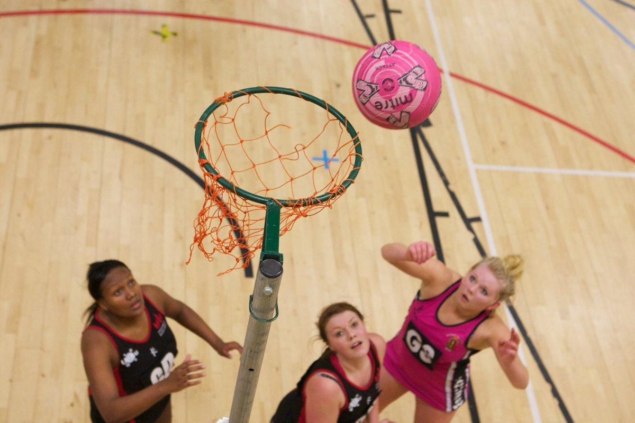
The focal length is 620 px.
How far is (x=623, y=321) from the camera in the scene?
4867 millimetres

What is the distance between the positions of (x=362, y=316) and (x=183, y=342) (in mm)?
1665

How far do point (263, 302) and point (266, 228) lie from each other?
25cm

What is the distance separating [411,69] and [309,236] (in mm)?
2333

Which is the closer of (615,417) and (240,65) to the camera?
(615,417)

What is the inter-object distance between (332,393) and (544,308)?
100 inches

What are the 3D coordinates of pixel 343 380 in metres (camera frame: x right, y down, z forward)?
(0.13, 0.83, 3.05)

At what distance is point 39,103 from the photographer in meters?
5.36

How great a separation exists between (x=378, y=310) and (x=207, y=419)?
148 cm

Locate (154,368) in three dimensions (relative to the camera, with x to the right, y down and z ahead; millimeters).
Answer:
(-822, 792, 3145)

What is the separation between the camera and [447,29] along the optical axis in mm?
6738

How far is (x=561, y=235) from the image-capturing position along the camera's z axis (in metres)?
5.31

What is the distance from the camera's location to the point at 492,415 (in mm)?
4305

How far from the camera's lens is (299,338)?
449cm

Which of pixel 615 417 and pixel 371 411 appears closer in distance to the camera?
pixel 371 411

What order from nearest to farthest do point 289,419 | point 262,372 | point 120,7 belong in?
point 289,419
point 262,372
point 120,7

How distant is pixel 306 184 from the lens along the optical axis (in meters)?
5.27

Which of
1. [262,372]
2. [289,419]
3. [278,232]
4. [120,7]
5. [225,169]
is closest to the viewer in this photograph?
[278,232]

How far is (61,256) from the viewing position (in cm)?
458

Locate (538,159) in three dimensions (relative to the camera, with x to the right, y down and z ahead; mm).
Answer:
(2049, -477, 5762)

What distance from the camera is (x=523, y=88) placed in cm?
632

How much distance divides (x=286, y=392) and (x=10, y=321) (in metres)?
1.93

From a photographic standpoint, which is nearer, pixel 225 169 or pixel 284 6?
pixel 225 169
